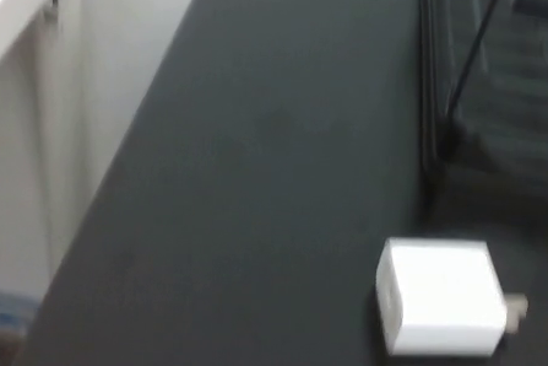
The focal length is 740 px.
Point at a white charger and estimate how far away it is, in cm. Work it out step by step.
Position in the image: (438, 299)
Endpoints: (450, 356), (452, 239)
Size in pixels = √((452 - 450)² + (356 - 239)²) = 117 px
Real size ≈ 5.7 cm
Distance from the camera = focal length · real size / size in pixels = 740 · 5.7 / 117 = 36.1 cm
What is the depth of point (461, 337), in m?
0.36
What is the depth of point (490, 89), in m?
0.55
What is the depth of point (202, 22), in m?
0.56
